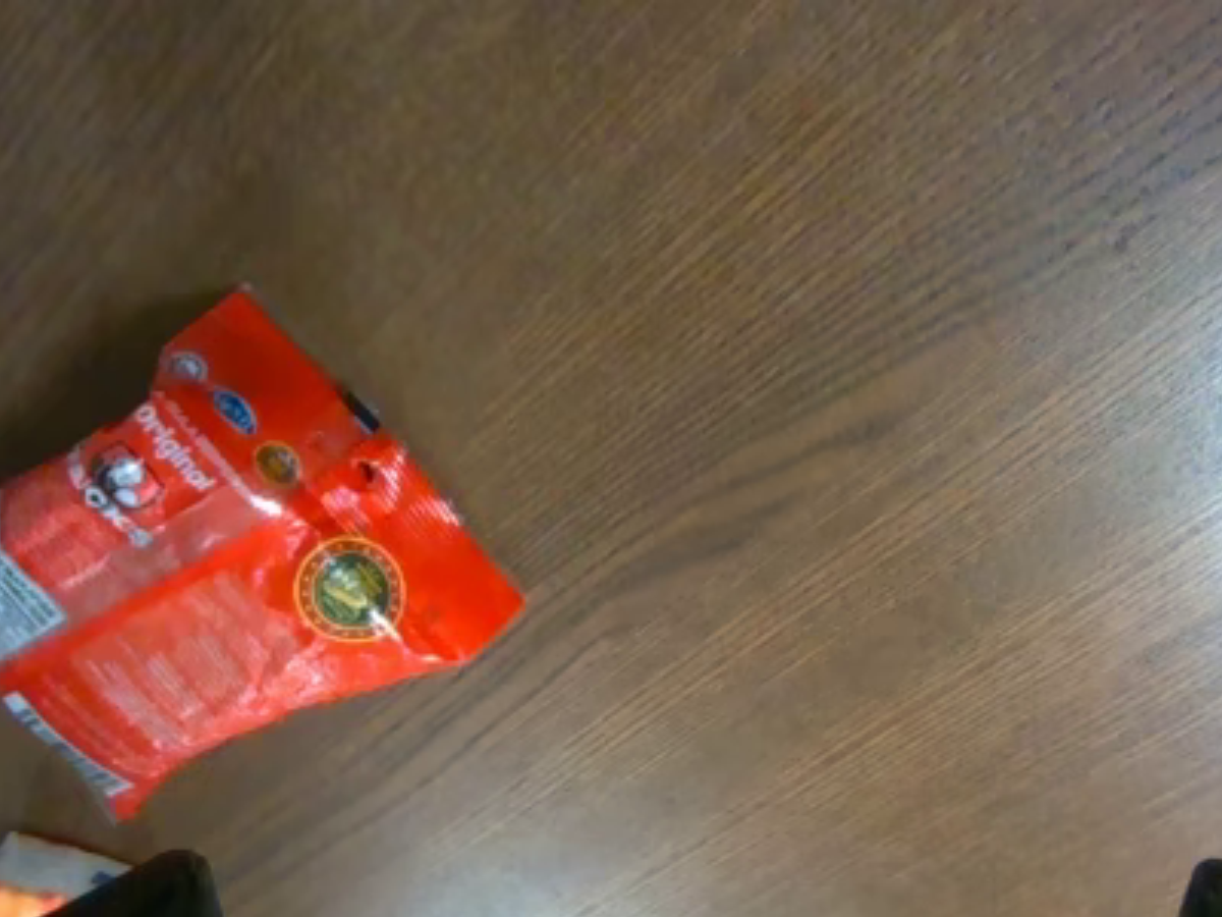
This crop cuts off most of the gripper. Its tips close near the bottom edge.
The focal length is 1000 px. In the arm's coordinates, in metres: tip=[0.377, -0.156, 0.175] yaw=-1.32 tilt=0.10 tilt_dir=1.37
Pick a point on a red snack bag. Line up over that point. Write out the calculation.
Red snack bag: pixel (200, 582)
Spot straight below the gripper: (757, 420)
Gap right in the image ~ -0.143 m
Gap up in the image ~ -0.038 m
Image right, in the arm's axes = (cos(yaw), sin(yaw)) = (cos(-1.32), sin(-1.32)) = (0.248, -0.969)
Image up, in the arm's axes = (-sin(yaw), cos(yaw)) = (0.969, 0.248)
Move = gap right * image right + gap up * image up = -0.143 * (0.248, -0.969) + (-0.038) * (0.969, 0.248) = (-0.072, 0.129) m
Target = tip + move = (0.377, -0.156) + (-0.072, 0.129) = (0.305, -0.027) m
Distance to move = sqrt((-0.072)**2 + 0.129**2) = 0.148 m
Lined up to begin with (within 0.02 m)? 0.148 >= 0.02, so no
